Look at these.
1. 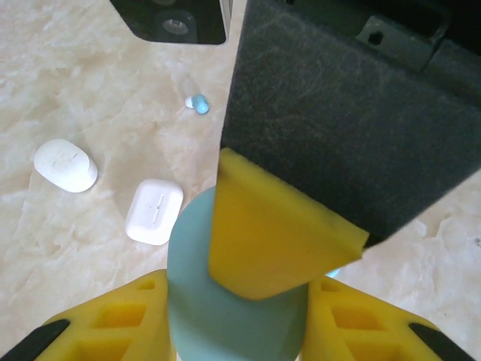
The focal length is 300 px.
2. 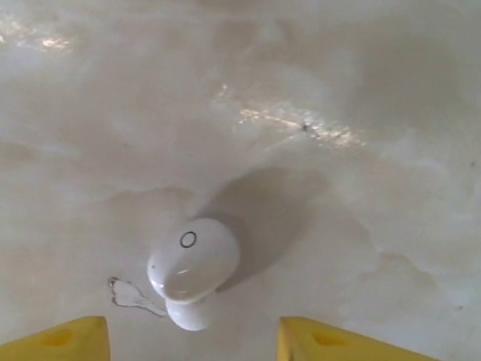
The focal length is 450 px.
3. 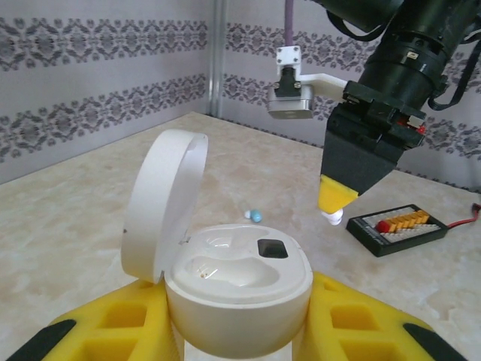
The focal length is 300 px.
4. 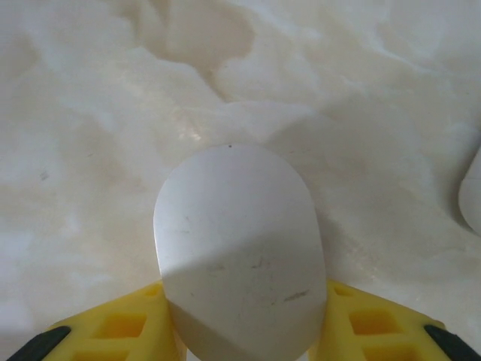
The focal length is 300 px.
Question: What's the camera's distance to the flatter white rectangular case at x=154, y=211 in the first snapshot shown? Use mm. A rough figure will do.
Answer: Roughly 260 mm from the viewpoint.

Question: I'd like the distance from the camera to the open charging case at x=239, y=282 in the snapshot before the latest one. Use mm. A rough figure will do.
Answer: 74 mm from the camera.

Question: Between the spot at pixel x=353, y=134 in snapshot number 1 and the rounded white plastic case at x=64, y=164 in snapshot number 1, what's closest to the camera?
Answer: Should be the spot at pixel x=353, y=134 in snapshot number 1.

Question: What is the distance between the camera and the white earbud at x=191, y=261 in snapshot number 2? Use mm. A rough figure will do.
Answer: 111 mm or so.

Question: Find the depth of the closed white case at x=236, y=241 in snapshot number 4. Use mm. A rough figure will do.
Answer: It's about 69 mm away.

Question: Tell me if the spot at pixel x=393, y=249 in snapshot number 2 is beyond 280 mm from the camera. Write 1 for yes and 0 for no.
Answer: 0

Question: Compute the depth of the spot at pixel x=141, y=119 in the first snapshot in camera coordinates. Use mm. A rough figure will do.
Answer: 322 mm from the camera.

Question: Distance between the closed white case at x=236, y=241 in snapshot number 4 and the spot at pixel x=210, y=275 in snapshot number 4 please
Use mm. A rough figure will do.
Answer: Best guess: 11 mm.

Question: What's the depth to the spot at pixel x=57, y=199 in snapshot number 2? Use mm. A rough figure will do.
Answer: The camera is 101 mm from the spot at pixel x=57, y=199 in snapshot number 2.

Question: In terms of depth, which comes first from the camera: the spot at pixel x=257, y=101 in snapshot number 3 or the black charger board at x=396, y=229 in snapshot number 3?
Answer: The black charger board at x=396, y=229 in snapshot number 3 sits closer.

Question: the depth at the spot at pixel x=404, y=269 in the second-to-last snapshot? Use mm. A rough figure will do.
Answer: About 386 mm.

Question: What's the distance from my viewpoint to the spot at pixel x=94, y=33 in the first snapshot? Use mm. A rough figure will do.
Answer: The camera is 373 mm from the spot at pixel x=94, y=33 in the first snapshot.

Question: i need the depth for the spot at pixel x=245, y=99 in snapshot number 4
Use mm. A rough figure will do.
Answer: Looks like 97 mm.

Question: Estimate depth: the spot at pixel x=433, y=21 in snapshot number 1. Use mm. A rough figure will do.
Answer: It's roughly 39 mm from the lens.

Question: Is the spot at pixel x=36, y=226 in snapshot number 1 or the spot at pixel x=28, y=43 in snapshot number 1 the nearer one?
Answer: Going with the spot at pixel x=36, y=226 in snapshot number 1.

